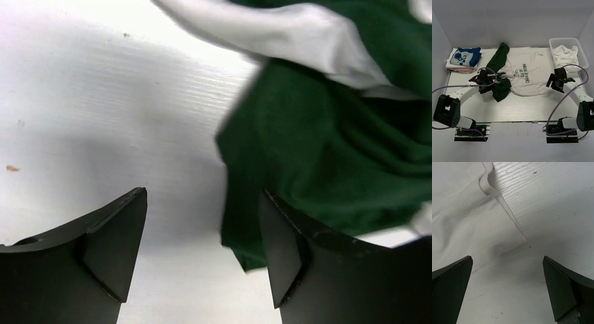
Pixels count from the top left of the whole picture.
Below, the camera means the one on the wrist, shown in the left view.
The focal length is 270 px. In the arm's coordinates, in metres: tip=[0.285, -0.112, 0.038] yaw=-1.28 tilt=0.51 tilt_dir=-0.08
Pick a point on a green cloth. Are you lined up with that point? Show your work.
Green cloth: pixel (324, 155)
Spot straight below the gripper: (195, 175)
Gap right in the picture ≈ 0.080 m
Gap up in the picture ≈ 0.013 m
Picture right, in the arm's axes = (cos(yaw), sin(yaw)) = (cos(-1.28), sin(-1.28)) = (0.287, -0.958)
Picture up, in the arm's axes = (-sin(yaw), cos(yaw)) = (0.958, 0.287)
Move = gap right · picture right + gap up · picture up = 0.080 · (0.287, -0.958) + 0.013 · (0.958, 0.287) = (0.035, -0.073) m
Goal = tip + move = (0.285, -0.112) + (0.035, -0.073) = (0.320, -0.185) m
Distance to move = √(0.035² + (-0.073)²) = 0.081 m
Lined up (within 0.02 m)? 0.081 ≥ 0.02, so no
